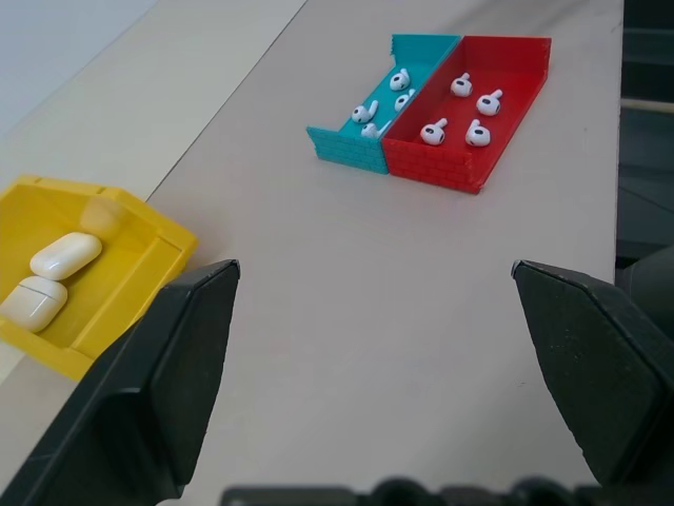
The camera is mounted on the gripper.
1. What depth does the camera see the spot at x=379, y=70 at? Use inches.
16.7
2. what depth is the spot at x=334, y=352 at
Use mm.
247
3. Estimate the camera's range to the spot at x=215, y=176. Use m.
0.392
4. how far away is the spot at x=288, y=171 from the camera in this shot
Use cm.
36.4
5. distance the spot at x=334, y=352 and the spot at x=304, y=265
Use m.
0.072
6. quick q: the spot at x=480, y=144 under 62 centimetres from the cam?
yes
